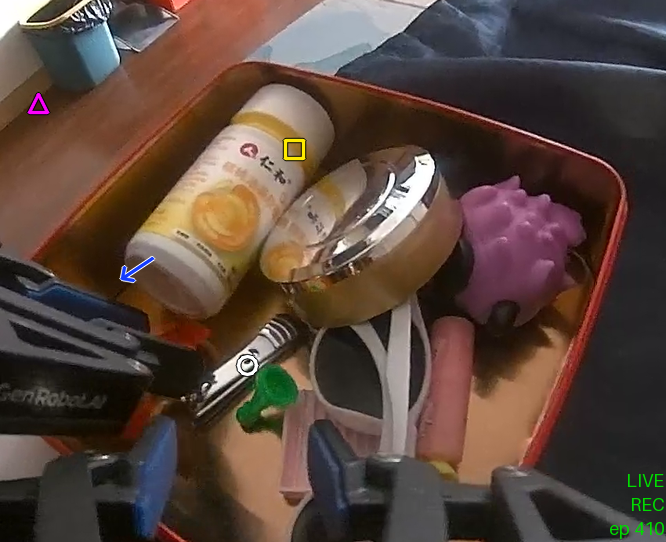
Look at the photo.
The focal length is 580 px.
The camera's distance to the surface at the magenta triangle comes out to 175.7 centimetres.
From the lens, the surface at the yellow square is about 24.2 centimetres away.
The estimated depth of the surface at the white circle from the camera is 21.8 centimetres.
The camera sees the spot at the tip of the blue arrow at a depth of 24.8 centimetres.
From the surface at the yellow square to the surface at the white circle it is 9.1 centimetres.
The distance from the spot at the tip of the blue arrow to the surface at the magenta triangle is 185.1 centimetres.
